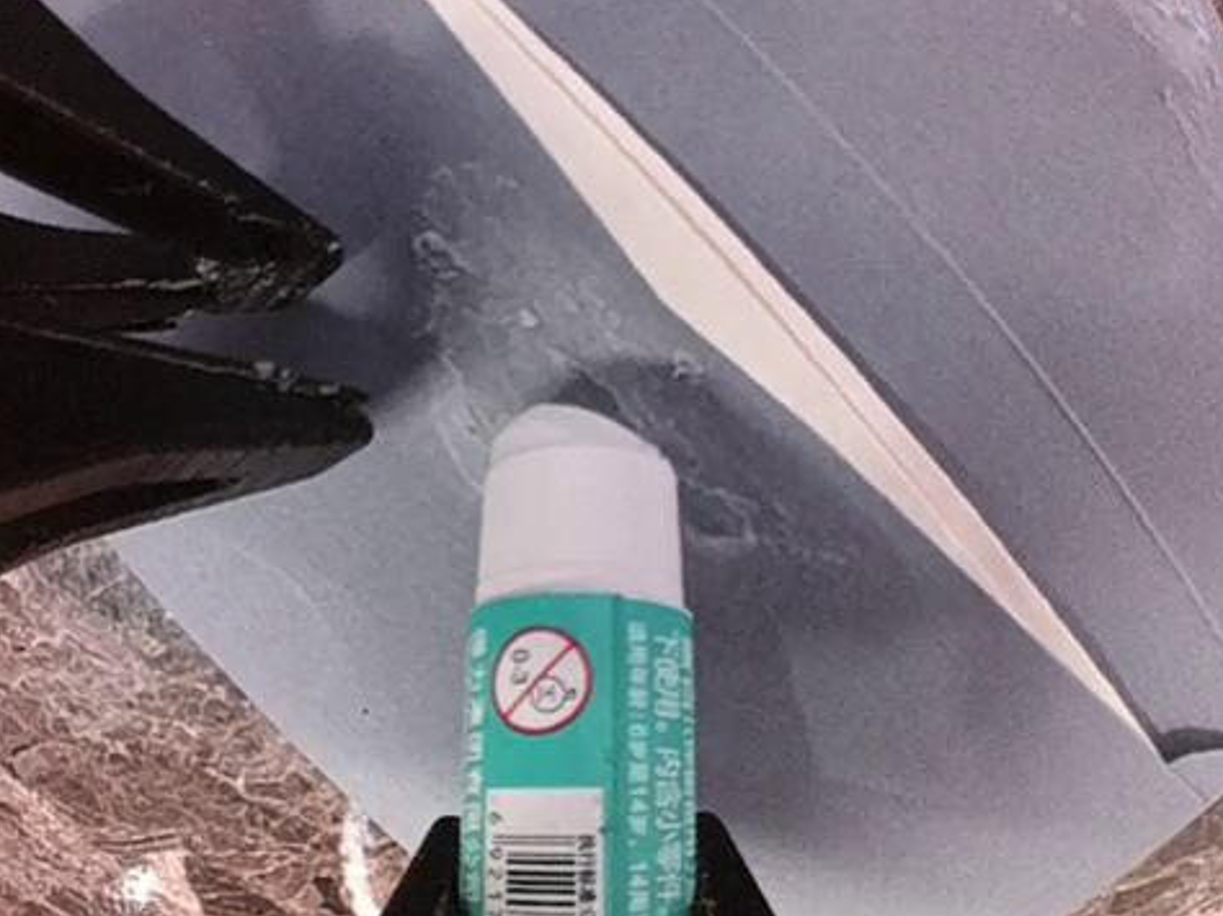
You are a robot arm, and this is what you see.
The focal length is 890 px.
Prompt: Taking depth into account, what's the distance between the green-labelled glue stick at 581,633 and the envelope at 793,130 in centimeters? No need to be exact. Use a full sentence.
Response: In the real scene, the green-labelled glue stick at 581,633 and the envelope at 793,130 are separated by 6 cm, point to point.

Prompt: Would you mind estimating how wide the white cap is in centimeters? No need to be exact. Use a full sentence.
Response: A gripper closing on the white cap needs an opening of about 2 cm.

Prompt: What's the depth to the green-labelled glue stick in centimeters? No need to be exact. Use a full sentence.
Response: Seen from the camera, the green-labelled glue stick lies at a depth of 8 cm.

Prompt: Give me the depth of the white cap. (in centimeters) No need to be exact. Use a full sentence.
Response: Seen from the camera, the white cap lies at a depth of 9 cm.

